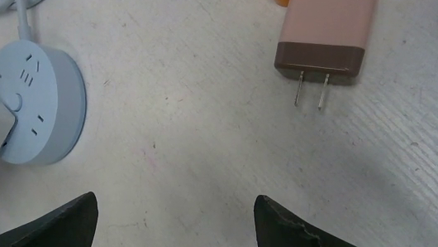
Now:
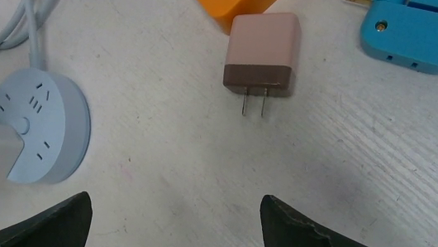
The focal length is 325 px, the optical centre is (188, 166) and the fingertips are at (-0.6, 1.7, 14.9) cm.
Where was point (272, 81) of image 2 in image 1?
[339, 65]
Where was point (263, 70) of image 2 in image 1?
[328, 52]
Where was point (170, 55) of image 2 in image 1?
[209, 28]
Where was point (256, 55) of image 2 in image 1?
[320, 31]
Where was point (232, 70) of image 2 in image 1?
[287, 50]
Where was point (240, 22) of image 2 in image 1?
out of view
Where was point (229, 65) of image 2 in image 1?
[284, 43]
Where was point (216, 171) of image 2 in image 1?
[254, 168]
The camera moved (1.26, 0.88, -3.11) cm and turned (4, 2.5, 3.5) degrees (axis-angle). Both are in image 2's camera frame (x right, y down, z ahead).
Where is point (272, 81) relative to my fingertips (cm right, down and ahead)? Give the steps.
Same point in image 1: (339, 65)
Lens distortion: small
Corrected for the turn = (339, 65) rotated by (-4, -2.5, -3.5) degrees = (314, 83)
Parallax in x = 314 - 272 = 42 px
Pixels from centre = 314 - 188 = 126 px
Depth = (focal length · move right - pixels from centre · move ahead) / parallax = (325 · 1.26 - 126 · (-3.11)) / 42 = (409.5 - (-391.86)) / 42 = 801.36 / 42 = 19.1 cm
Right of the camera = (x - centre x) · depth / focal length = (272 - 188) · 19.1 / 325 = 4.9 cm
Down from the camera = (y - centre y) · depth / focal length = (81 - 166) · 19.1 / 325 = -5.0 cm
Offset = (right, down, depth) - fingertips = (4.9, -5.0, 19.1) - (-0.6, 1.7, 14.9) = (5.5, -6.7, 4.2) cm
Between the fingers? no
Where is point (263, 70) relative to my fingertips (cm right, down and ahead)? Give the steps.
Same point in image 1: (328, 52)
Lens distortion: small
Corrected for the turn = (328, 52) rotated by (-4, -2.5, -3.5) degrees = (302, 71)
Parallax in x = 302 - 263 = 39 px
Pixels from centre = 302 - 188 = 114 px
Depth = (focal length · move right - pixels from centre · move ahead) / parallax = (325 · 1.26 - 114 · (-3.11)) / 39 = (409.5 - (-354.54)) / 39 = 764.04 / 39 = 19.6 cm
Right of the camera = (x - centre x) · depth / focal length = (263 - 188) · 19.6 / 325 = 4.5 cm
Down from the camera = (y - centre y) · depth / focal length = (70 - 166) · 19.6 / 325 = -5.8 cm
Offset = (right, down, depth) - fingertips = (4.5, -5.8, 19.6) - (-0.6, 1.7, 14.9) = (5.1, -7.5, 4.7) cm
Between the fingers? no
